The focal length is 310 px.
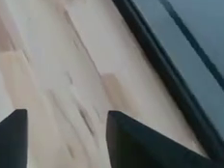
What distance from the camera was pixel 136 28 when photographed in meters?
0.49

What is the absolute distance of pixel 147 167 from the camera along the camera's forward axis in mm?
80

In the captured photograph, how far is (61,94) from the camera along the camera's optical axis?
1.216 ft

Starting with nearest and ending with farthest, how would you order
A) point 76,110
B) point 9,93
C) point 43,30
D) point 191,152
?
point 191,152, point 9,93, point 76,110, point 43,30

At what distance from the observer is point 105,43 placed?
17.90 inches

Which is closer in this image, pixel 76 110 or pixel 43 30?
pixel 76 110

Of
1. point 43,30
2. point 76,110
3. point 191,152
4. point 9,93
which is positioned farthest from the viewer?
point 43,30

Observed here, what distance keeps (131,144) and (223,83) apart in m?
2.17

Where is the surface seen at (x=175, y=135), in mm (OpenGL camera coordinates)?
(75, -64, -423)

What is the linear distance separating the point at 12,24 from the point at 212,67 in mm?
1940

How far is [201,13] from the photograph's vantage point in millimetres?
2463

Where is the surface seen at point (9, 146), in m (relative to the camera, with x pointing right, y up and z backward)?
(-0.025, -0.015, -0.073)

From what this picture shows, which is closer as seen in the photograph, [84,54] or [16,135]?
[16,135]

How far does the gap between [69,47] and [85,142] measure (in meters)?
0.13

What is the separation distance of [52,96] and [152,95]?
0.479ft

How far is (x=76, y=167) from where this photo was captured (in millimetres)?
332

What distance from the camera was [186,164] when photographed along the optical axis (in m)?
0.07

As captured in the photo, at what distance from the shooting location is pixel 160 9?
2258 millimetres

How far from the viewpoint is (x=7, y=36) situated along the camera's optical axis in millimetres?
375

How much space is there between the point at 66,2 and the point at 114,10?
83 mm

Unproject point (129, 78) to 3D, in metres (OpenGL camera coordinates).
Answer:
(0.022, 0.007, -0.439)

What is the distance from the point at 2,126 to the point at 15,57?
0.29 metres
